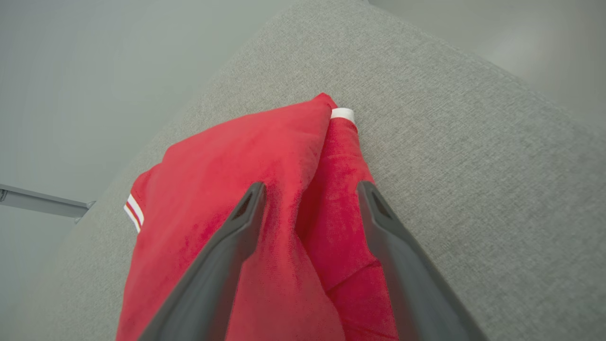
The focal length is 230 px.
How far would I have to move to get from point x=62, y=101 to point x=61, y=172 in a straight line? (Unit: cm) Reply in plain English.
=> approx 22.4 centimeters
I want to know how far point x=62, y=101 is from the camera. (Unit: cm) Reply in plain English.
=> The depth is 48.1 centimeters.
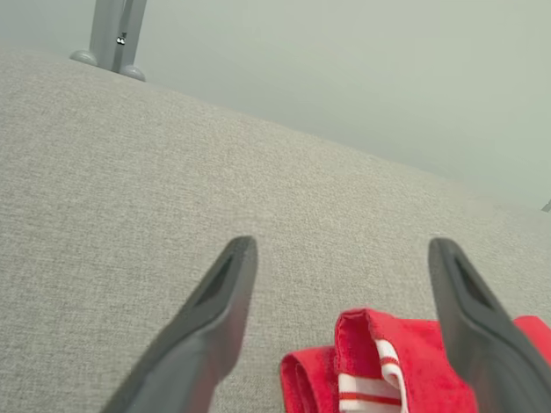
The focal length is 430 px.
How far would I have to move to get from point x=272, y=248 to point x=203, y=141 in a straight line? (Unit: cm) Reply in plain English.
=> approx 12.8 centimeters
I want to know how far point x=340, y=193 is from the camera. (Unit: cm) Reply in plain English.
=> The depth is 37.0 centimeters.
